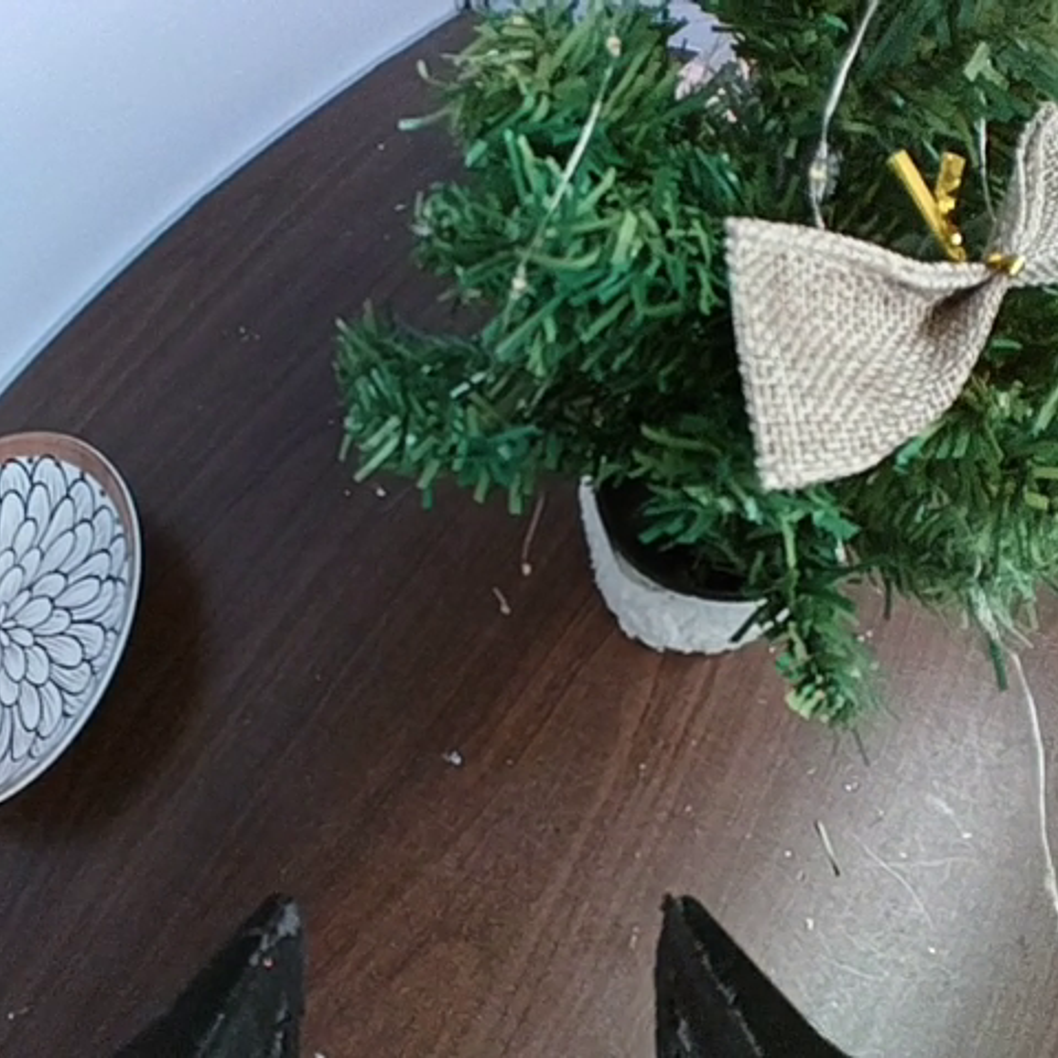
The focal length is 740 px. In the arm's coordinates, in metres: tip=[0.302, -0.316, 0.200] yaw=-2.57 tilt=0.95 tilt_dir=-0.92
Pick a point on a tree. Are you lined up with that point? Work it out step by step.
Tree: at (631, 287)
Where the gripper would land if it went straight down: (534, 938)
Offset right in the image ≈ 0.028 m
Offset up in the image ≈ 0.099 m
Image right, in the arm's axes = (cos(yaw), sin(yaw)) = (cos(-2.57), sin(-2.57)) = (-0.841, -0.541)
Image up, in the arm's axes = (-sin(yaw), cos(yaw)) = (0.541, -0.841)
Move = offset right × image right + offset up × image up = 0.028 × (-0.841, -0.541) + 0.099 × (0.541, -0.841) = (0.030, -0.098) m
Target = tip + move = (0.302, -0.316) + (0.030, -0.098) = (0.332, -0.414) m
Distance to move = √(0.030² + (-0.098)²) = 0.102 m
Lined up (within 0.02 m)? 0.102 ≥ 0.02, so no
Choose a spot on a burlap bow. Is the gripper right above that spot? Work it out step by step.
Burlap bow: at (851, 331)
Where the gripper would land if it went straight down: (534, 938)
Offset right in the image ≈ 0.059 m
Offset up in the image ≈ 0.077 m
Image right, in the arm's axes = (cos(yaw), sin(yaw)) = (cos(-2.57), sin(-2.57)) = (-0.841, -0.541)
Image up, in the arm's axes = (-sin(yaw), cos(yaw)) = (0.541, -0.841)
Move = offset right × image right + offset up × image up = 0.059 × (-0.841, -0.541) + 0.077 × (0.541, -0.841) = (-0.008, -0.097) m
Target = tip + move = (0.302, -0.316) + (-0.008, -0.097) = (0.294, -0.413) m
Distance to move = √((-0.008)² + (-0.097)²) = 0.097 m
Lined up (within 0.02 m)? 0.097 ≥ 0.02, so no
